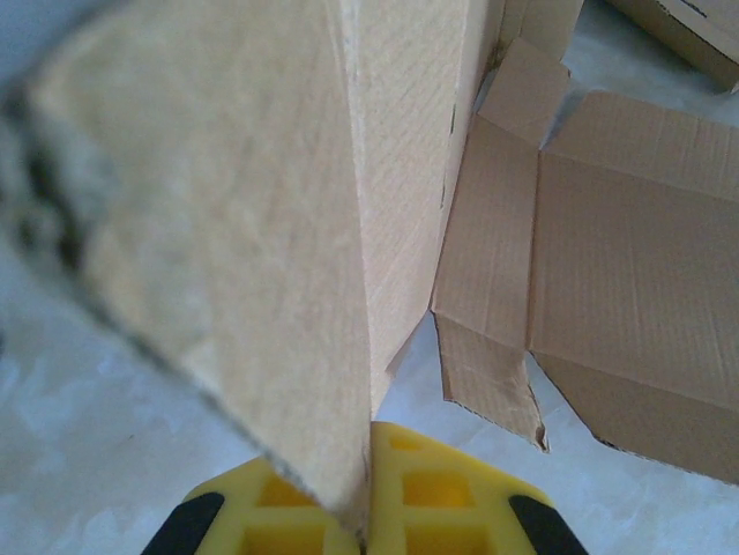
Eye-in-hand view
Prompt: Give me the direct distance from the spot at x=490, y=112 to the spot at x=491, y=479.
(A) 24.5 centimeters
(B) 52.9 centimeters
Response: (A)

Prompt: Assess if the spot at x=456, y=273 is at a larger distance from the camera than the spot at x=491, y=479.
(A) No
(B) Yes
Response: (B)

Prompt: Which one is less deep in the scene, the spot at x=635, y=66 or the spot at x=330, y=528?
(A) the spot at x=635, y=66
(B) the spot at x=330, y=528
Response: (B)

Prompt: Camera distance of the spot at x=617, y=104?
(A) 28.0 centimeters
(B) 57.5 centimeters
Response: (A)

